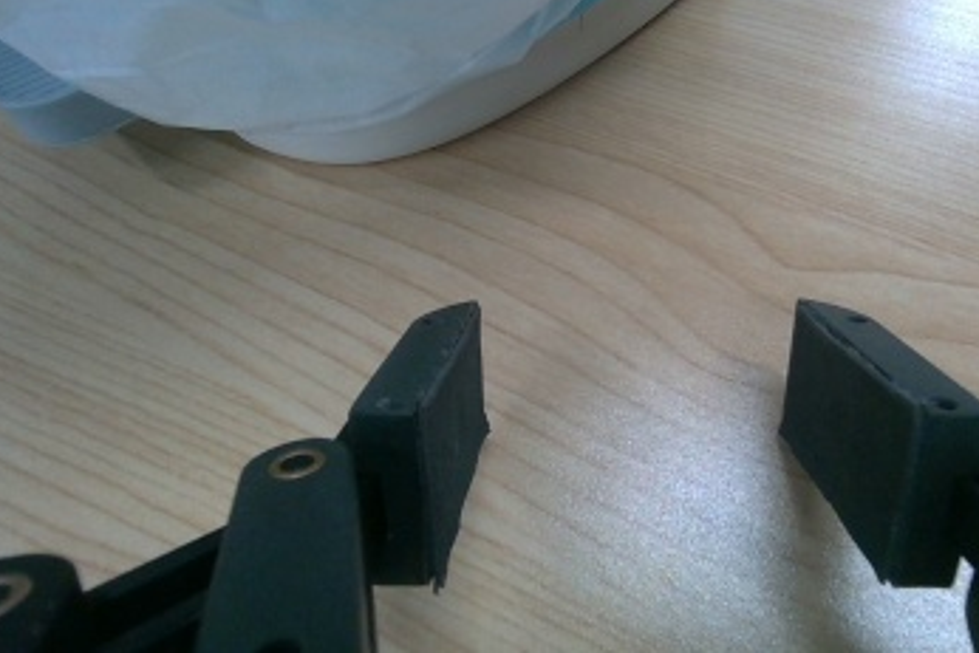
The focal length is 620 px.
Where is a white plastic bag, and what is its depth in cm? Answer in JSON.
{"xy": [213, 52], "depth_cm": 9.3}
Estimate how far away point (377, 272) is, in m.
0.132
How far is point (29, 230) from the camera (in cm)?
14.5
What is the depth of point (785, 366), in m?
0.114
